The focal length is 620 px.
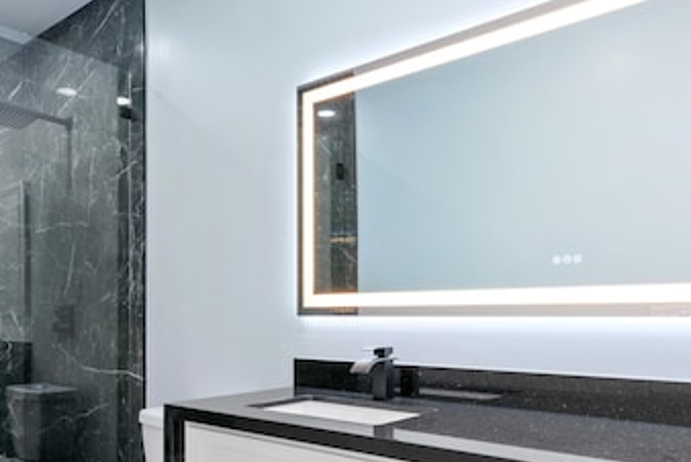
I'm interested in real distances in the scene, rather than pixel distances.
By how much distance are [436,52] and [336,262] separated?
708 mm

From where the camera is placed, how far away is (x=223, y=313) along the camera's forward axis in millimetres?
2382

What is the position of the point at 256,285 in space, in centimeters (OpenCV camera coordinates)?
(-33, 20, 228)

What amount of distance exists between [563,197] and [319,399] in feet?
2.91

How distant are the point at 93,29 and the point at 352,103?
5.65 feet

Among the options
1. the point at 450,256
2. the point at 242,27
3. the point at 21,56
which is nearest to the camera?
the point at 450,256

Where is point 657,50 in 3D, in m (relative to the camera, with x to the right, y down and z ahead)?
(0.73, -0.42, 1.64)

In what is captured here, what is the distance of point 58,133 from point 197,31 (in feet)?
3.10

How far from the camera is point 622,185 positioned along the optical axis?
1632 mm

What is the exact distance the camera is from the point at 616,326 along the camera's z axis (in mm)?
1596

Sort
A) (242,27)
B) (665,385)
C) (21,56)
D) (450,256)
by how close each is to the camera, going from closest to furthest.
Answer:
1. (665,385)
2. (450,256)
3. (242,27)
4. (21,56)

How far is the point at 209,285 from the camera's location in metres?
2.45

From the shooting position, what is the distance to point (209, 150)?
99.2 inches

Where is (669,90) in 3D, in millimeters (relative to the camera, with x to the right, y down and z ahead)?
(752, -318, 1610)

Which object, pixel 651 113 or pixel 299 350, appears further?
pixel 299 350

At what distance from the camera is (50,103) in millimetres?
3037

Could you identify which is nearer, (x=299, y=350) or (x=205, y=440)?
(x=205, y=440)

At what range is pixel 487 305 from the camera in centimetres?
179

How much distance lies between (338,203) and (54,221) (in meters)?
1.61

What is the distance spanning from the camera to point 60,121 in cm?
302

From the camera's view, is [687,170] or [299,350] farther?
[299,350]

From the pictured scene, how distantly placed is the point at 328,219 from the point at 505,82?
2.25 ft

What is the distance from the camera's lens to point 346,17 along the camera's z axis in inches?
85.5
